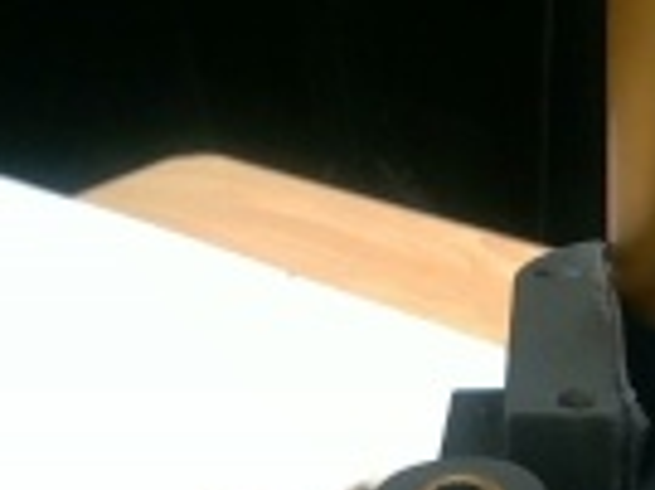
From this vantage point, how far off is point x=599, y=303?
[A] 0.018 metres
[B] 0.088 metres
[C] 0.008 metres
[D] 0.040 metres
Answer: B
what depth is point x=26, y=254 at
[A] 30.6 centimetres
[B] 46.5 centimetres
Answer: B
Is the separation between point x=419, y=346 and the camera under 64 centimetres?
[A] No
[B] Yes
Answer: B
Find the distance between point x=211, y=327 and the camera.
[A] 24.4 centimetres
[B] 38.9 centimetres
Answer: B
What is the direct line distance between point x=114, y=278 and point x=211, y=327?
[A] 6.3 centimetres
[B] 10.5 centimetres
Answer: A
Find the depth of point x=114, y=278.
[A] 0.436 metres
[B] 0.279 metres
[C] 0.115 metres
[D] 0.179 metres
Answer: A
